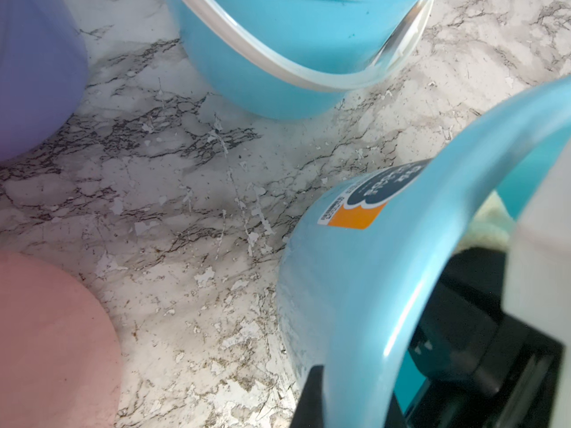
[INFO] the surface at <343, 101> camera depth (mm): 297
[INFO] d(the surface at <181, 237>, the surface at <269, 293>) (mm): 82
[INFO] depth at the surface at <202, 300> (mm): 253
